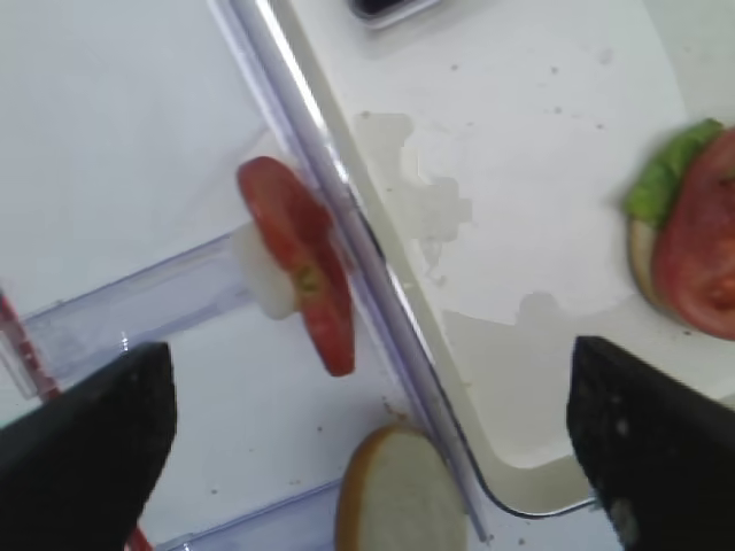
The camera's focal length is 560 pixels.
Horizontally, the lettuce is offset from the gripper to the right.
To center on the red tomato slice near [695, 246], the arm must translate right.
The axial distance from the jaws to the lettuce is 5.3 inches.
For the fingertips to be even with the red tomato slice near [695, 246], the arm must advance 4.7 inches.
